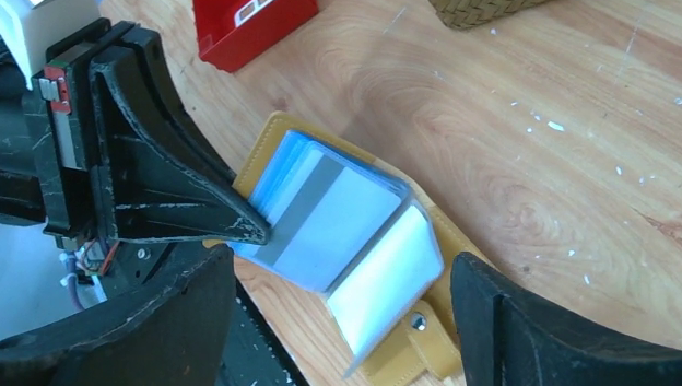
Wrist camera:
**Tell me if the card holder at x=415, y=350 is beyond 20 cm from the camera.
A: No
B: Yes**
B

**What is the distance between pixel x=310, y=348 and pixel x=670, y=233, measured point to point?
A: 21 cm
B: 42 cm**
A

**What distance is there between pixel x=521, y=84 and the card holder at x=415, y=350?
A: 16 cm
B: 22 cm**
A

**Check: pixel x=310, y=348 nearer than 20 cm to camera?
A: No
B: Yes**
A

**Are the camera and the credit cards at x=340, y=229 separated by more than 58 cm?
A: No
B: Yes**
A

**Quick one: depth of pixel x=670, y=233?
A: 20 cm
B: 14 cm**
A

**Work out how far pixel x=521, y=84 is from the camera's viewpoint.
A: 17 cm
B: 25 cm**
B

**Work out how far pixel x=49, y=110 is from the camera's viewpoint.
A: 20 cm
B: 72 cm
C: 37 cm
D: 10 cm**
A

